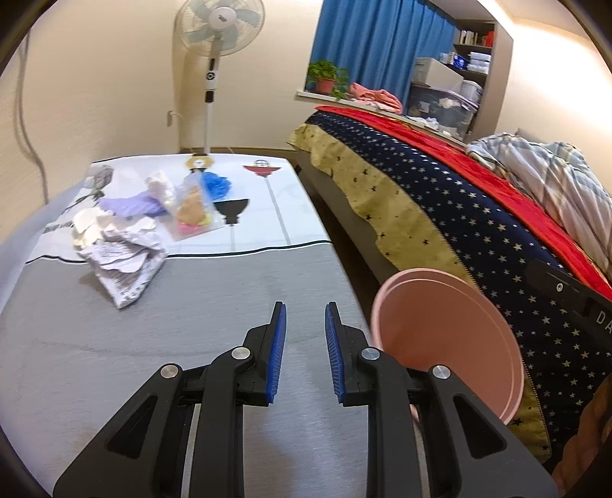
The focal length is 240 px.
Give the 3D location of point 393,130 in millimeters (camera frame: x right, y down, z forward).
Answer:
(237, -325, 554)

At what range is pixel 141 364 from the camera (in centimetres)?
13.8

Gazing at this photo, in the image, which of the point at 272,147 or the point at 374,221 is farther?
the point at 272,147

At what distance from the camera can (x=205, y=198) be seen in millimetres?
277

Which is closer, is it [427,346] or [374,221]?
[427,346]

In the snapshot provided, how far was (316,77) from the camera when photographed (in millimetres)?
1420

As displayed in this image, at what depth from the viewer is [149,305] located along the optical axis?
18.3 cm

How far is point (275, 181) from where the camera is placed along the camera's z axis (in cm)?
41.9

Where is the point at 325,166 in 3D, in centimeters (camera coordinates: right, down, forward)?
(7.0, -30.3, 81.1)

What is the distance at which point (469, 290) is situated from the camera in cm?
30.3

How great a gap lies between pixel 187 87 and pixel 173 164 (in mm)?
1117

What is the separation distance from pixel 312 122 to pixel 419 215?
777 mm

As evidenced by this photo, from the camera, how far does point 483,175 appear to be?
35.3 centimetres

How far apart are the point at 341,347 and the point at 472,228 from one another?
0.354 metres

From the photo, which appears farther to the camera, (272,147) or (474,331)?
(272,147)

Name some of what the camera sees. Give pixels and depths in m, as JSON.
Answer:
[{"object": "cloth-covered table", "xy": [199, 307], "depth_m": 0.197}, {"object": "purple glove", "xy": [134, 203], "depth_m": 0.266}]

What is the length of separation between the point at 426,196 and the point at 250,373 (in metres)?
0.443

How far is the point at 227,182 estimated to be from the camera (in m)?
0.363
